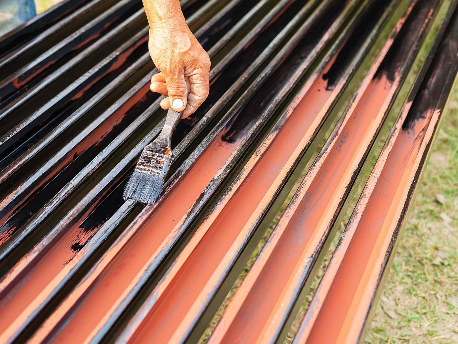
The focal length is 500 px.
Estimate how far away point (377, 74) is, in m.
0.916
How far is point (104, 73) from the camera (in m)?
0.878
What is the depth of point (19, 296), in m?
0.617
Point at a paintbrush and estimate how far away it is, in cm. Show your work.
Location: (153, 165)
Opposite edges: (137, 200), (176, 112)
Apparent size = sqrt((176 - 137)^2 + (200 - 112)^2) = 96 px
Actual size: about 13.5 cm
Distance = focal length * actual size / apparent size = 500 * 13.5 / 96 = 70.3 cm
